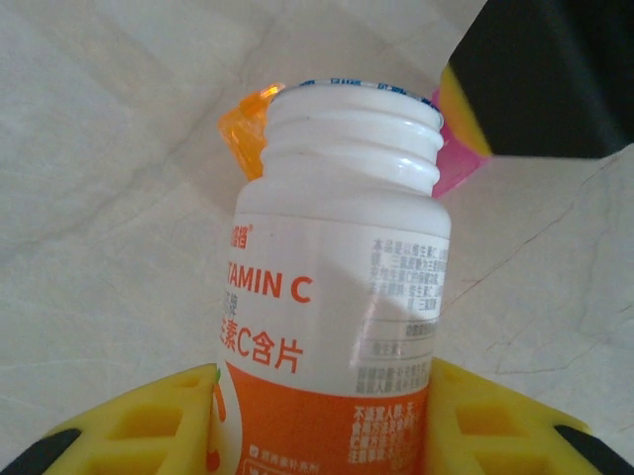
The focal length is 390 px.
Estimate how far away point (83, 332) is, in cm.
16.7
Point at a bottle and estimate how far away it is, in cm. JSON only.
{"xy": [340, 237], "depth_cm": 6.2}
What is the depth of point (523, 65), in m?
0.108
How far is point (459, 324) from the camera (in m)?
0.170
